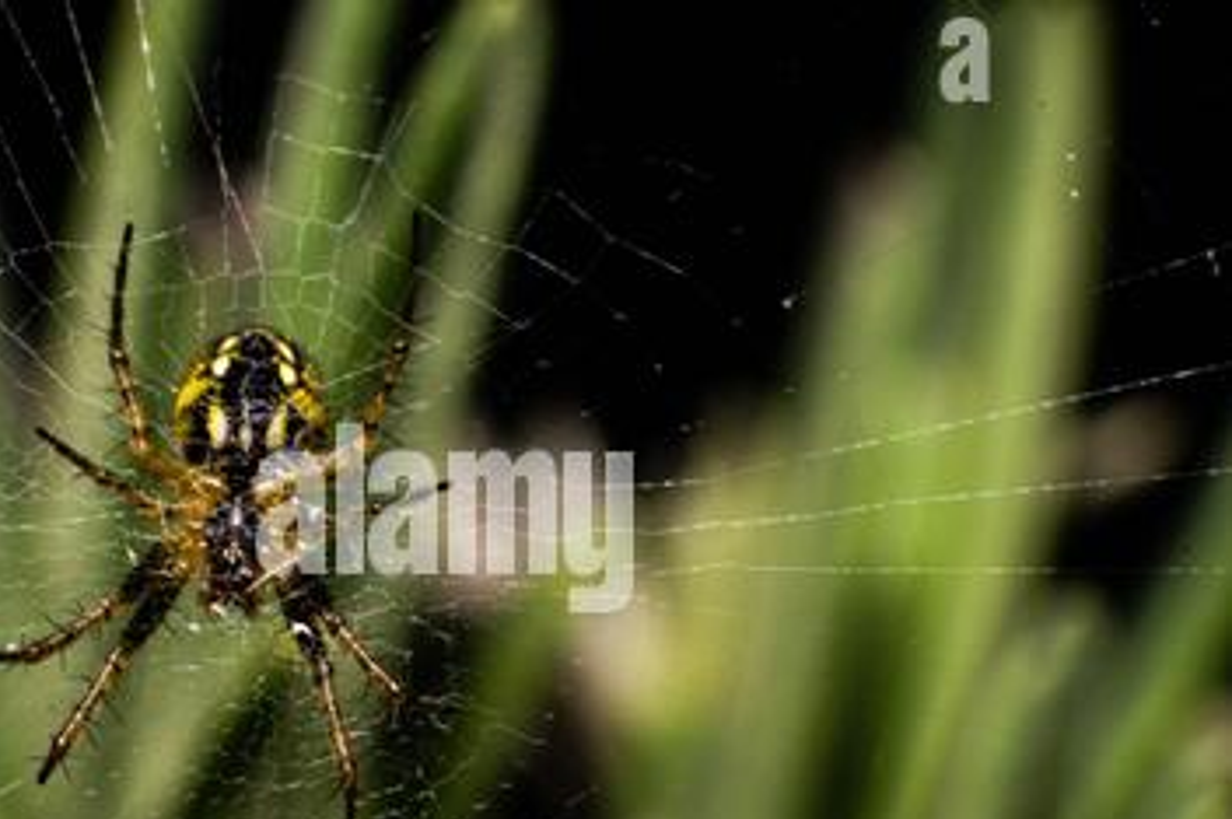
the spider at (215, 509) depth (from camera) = 10.3 cm
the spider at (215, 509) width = 1.6 cm
